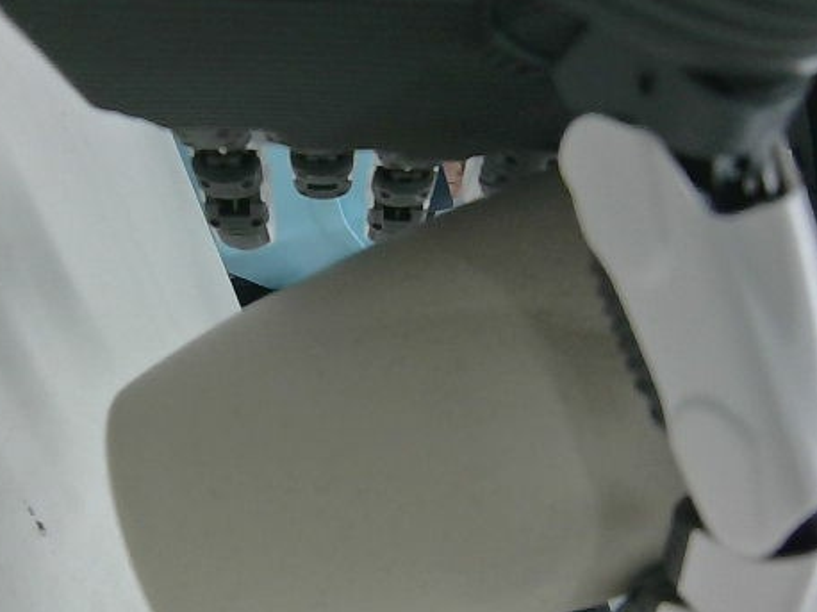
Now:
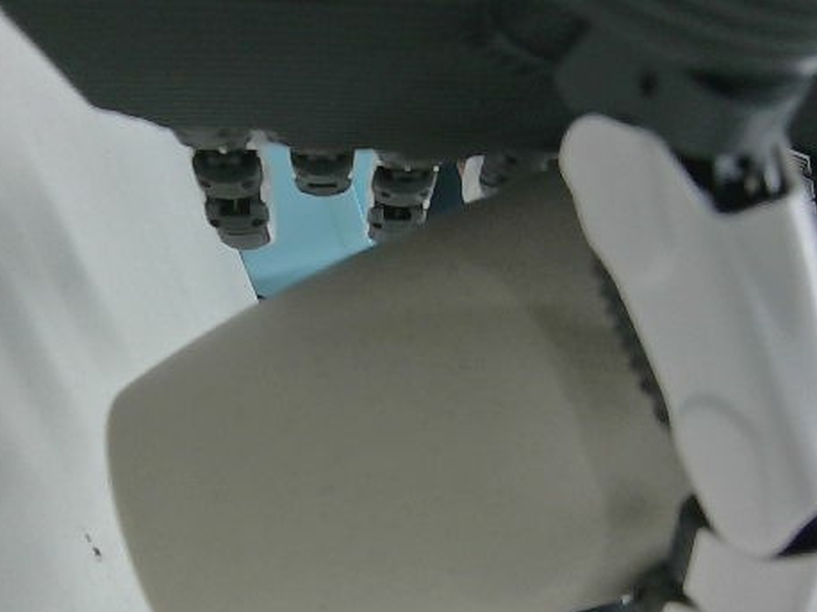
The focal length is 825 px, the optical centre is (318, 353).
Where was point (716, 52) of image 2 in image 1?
on the gripper
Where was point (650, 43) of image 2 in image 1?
on the gripper
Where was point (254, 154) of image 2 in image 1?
on the gripper
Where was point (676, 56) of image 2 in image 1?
on the gripper
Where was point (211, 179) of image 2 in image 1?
on the gripper
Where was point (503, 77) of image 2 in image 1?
on the gripper
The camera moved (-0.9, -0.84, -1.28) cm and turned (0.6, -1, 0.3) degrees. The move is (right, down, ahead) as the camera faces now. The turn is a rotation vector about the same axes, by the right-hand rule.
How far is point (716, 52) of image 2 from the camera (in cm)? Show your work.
In image 1: it moves with the camera, so can't triangulate
Estimated depth ≈ 6.2 cm
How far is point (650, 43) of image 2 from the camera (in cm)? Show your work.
In image 1: it moves with the camera, so can't triangulate
Estimated depth ≈ 6.3 cm
